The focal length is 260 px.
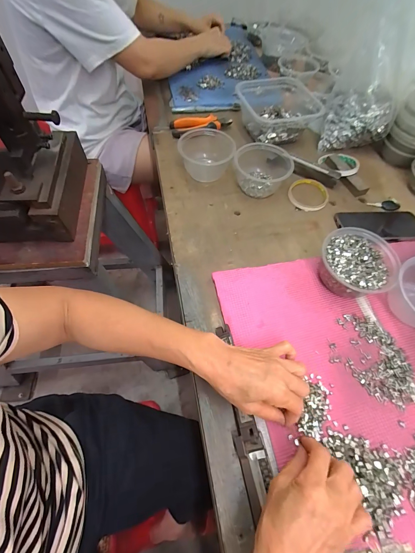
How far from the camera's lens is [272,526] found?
239 millimetres

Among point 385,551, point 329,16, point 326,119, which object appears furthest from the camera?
point 329,16

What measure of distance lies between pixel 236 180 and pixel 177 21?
26.18 inches

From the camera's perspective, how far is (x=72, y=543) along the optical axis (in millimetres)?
336

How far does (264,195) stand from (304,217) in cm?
9.3

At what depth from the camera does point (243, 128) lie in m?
0.680

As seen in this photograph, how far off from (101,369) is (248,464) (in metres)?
0.894

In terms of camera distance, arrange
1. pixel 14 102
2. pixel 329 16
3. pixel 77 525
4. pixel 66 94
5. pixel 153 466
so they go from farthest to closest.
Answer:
pixel 329 16, pixel 66 94, pixel 153 466, pixel 14 102, pixel 77 525

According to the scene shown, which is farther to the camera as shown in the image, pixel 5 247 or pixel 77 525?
pixel 5 247

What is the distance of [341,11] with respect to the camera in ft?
2.962

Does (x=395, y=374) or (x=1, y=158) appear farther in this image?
(x=1, y=158)

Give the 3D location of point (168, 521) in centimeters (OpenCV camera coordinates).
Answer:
(-10.3, 64.5, 69.3)

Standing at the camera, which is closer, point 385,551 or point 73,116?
point 385,551

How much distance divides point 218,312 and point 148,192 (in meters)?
0.906

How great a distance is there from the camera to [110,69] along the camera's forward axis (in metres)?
0.667

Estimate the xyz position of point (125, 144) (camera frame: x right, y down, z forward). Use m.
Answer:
(-0.250, -0.402, 0.799)

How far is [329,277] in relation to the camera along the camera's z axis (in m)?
0.413

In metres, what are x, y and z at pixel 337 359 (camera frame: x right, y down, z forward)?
(0.187, 0.119, 0.378)

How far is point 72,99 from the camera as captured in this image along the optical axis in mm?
748

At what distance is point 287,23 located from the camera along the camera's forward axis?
0.901m

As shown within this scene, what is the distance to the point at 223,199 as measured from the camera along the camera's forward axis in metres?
0.539

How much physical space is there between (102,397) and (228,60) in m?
0.998

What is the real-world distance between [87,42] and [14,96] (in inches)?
14.45
